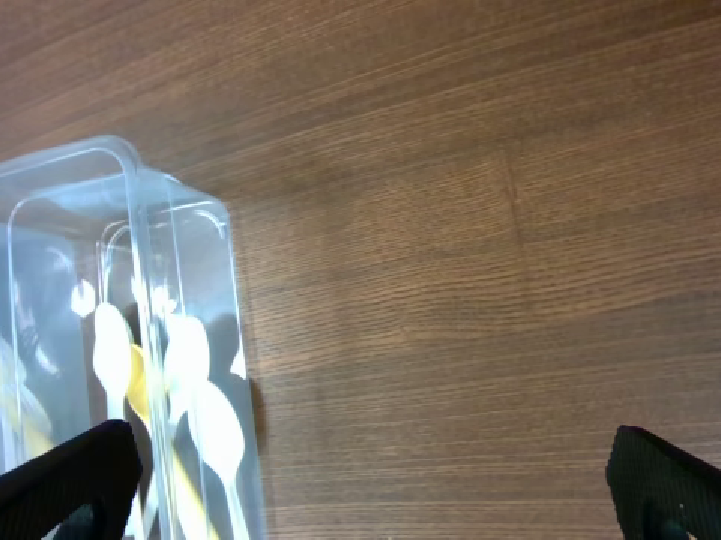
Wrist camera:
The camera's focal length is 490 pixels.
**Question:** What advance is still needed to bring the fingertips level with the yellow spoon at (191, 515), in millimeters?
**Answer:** Something like 146 millimeters.

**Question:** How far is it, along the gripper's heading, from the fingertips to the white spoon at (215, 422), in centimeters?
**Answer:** Still 16.5 centimeters.

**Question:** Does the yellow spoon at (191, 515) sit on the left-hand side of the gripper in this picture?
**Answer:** yes

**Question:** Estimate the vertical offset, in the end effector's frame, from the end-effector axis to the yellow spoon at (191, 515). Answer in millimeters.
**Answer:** Move the gripper 205 millimeters down.

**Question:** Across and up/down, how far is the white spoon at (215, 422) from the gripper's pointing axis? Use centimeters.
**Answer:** Shift 10.0 centimeters to the left and 14.4 centimeters down.

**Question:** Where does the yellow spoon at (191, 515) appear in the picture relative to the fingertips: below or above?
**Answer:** In the picture, the yellow spoon at (191, 515) is below the fingertips.

